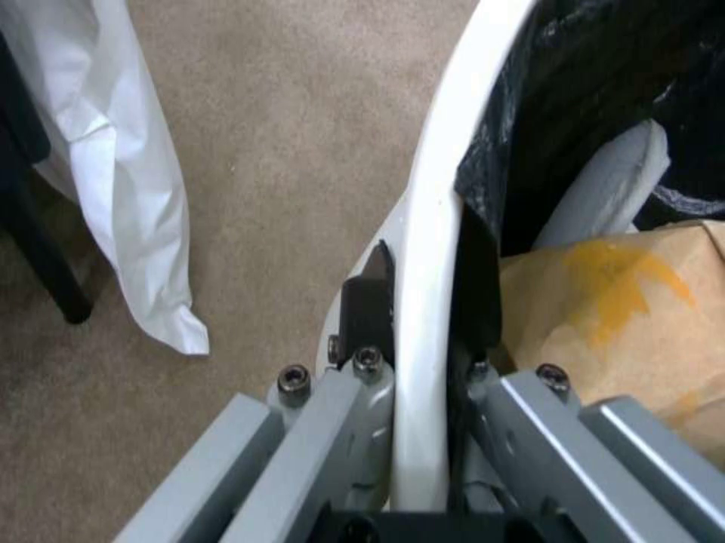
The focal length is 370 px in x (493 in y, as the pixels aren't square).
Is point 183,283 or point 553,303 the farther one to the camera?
point 183,283

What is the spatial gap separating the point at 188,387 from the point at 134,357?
66mm

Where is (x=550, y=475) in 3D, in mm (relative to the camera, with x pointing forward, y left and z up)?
(75, -39, -31)

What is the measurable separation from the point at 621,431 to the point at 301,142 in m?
0.577

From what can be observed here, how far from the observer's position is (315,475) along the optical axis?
0.227 ft

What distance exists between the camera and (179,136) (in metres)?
0.552

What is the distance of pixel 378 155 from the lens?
2.098 ft

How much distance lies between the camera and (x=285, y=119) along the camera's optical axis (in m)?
0.615

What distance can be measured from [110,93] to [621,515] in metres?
0.362

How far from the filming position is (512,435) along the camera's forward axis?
3.41 inches

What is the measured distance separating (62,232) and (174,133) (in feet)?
0.589

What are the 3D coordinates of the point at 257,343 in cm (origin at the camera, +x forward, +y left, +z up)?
(45.8, 12.9, -6.8)

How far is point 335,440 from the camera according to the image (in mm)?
76

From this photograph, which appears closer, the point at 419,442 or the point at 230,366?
the point at 419,442

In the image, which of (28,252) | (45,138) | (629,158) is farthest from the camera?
(28,252)

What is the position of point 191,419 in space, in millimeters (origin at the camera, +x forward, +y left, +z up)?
(408, 189, -124)

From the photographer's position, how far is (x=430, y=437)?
0.093m

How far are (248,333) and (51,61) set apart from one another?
10.91 inches

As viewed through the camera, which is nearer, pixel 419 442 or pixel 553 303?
pixel 419 442

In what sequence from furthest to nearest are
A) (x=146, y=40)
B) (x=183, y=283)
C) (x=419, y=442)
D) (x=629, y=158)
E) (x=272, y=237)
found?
(x=146, y=40) → (x=272, y=237) → (x=183, y=283) → (x=629, y=158) → (x=419, y=442)

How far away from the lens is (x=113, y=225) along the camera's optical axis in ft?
1.033

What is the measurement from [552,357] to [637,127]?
0.314 feet

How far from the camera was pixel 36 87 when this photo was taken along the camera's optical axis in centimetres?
25.3
